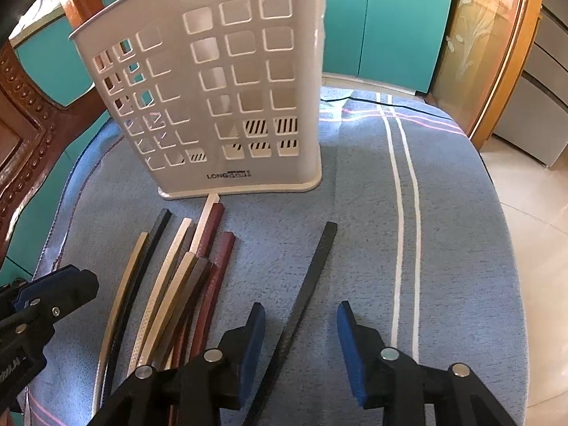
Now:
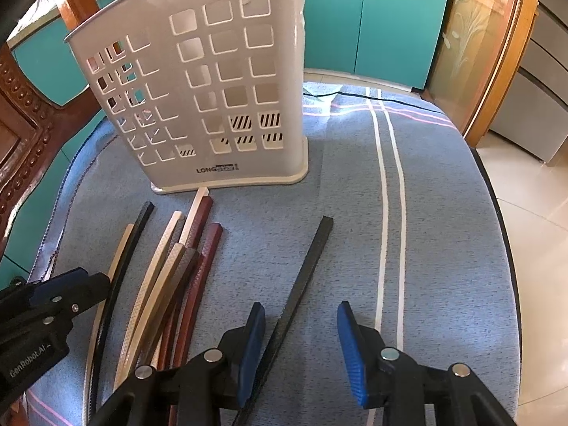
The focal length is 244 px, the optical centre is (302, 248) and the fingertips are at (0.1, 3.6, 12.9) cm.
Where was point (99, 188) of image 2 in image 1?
[104, 192]
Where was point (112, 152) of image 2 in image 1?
[118, 155]
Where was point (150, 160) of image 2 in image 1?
[159, 164]
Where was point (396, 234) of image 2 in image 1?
[411, 244]
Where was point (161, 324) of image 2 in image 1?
[174, 332]
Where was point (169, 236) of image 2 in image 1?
[179, 244]
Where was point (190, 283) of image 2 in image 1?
[203, 293]
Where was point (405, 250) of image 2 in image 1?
[420, 261]
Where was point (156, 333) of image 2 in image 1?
[169, 340]
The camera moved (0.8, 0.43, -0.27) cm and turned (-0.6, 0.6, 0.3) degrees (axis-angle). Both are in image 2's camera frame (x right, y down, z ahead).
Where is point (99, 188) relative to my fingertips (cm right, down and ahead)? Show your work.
In image 1: (104, 192)
Lens distortion: too large to triangulate
Depth by eye ≈ 16.7 cm
Right of the camera ≈ -19.5 cm
Down from the camera ≈ -5.7 cm
From the fingertips = (right, down, depth) - fingertips = (-19.5, -5.7, 16.7) - (0.1, 3.6, 12.9) = (-19.6, -9.3, 3.8) cm
Between the fingers? no
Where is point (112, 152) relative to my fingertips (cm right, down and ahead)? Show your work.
In image 1: (118, 155)
Lens distortion: too large to triangulate
Depth by eye ≈ 18.4 cm
Right of the camera ≈ -20.2 cm
Down from the camera ≈ -10.1 cm
From the fingertips = (right, down, depth) - fingertips = (-20.2, -10.1, 18.4) - (0.1, 3.6, 12.9) = (-20.3, -13.7, 5.5) cm
Between the fingers? no
